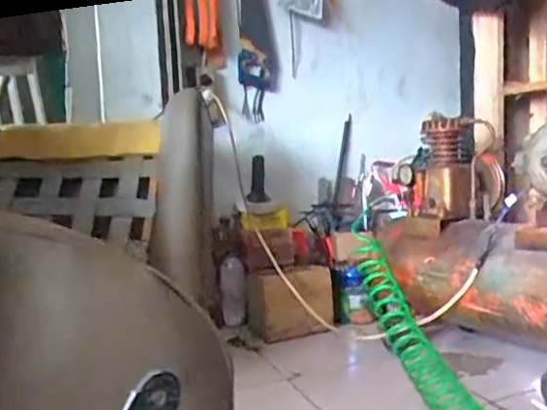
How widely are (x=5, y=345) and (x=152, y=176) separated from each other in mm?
1075

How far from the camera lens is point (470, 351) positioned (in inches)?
51.88

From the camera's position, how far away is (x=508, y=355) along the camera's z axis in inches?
49.04

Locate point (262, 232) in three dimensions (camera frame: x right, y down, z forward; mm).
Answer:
(-31, 82, 1726)

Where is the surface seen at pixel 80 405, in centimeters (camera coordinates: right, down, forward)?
(-13.1, 13.7, 40.0)

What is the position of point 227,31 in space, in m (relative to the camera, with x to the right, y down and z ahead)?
(-0.157, -0.604, 2.019)

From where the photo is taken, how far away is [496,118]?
1.411 m

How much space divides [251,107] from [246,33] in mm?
299

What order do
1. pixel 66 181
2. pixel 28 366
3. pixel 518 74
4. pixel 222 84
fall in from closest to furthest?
pixel 28 366, pixel 66 181, pixel 518 74, pixel 222 84

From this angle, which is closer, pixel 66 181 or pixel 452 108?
pixel 66 181

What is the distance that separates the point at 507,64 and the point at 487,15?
0.136m

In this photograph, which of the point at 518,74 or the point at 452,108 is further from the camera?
the point at 452,108

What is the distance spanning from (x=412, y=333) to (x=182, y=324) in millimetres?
694

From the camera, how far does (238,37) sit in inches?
79.13

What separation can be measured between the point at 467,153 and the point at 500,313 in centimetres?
42.6

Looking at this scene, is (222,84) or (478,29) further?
(222,84)

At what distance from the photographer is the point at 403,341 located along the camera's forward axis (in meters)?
1.005

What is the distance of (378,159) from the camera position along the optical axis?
2.067m

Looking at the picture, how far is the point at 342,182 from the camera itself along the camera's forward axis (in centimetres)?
192.5

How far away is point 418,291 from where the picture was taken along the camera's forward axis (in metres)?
1.345

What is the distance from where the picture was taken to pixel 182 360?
0.421 meters

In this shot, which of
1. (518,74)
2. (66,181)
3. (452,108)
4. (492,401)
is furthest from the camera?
(452,108)

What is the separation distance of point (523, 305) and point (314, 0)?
1.272 meters
